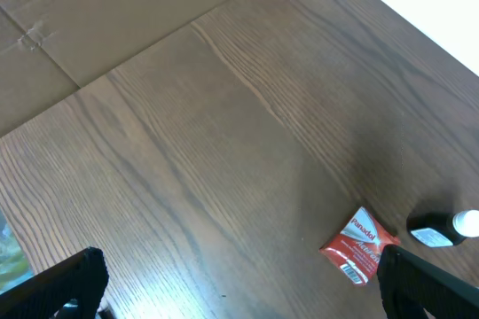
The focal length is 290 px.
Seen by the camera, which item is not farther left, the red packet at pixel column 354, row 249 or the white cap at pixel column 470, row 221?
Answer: The white cap.
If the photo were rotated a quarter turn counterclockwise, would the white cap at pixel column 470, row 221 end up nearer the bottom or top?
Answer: Top.
